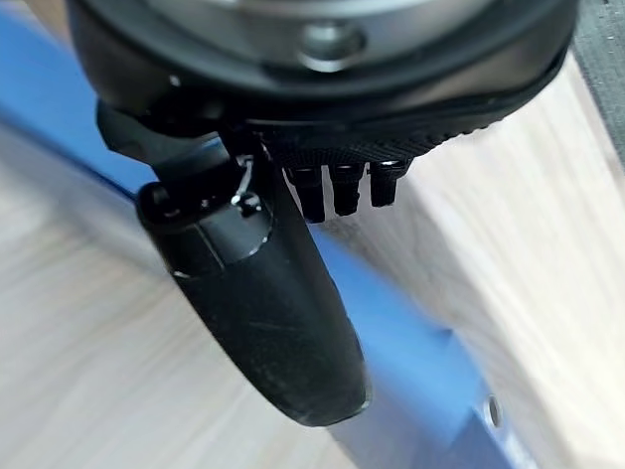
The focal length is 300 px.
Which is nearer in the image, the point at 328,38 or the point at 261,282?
the point at 328,38

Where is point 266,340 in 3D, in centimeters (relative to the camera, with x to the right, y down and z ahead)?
(-1.1, 2.6, 7.3)

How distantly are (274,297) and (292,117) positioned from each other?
0.038m

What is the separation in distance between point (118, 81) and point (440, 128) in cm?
5.7

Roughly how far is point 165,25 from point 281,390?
83 mm

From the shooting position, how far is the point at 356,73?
0.046 metres

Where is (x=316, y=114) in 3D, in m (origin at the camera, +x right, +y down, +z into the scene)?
(0.001, -0.020, 0.052)

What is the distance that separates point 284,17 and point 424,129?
3.3cm

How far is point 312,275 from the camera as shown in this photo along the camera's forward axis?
2.90 inches

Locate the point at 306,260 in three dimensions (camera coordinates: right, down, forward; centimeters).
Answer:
(-0.2, 0.6, 7.2)

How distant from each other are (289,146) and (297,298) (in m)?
0.034

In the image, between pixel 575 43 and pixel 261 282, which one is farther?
pixel 575 43

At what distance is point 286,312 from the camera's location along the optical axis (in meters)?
0.070

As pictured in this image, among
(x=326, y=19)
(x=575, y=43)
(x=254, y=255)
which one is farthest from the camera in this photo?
(x=575, y=43)

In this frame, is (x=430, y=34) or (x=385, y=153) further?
(x=385, y=153)

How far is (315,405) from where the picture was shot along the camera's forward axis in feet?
0.289

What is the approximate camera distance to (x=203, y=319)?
0.226 ft

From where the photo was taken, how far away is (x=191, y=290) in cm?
6.5

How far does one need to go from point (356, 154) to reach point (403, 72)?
2.6 centimetres

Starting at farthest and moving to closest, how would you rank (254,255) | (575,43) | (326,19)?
(575,43), (254,255), (326,19)

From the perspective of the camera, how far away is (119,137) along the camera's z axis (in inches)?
2.17

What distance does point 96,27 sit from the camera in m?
0.042

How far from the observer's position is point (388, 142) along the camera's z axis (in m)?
0.065
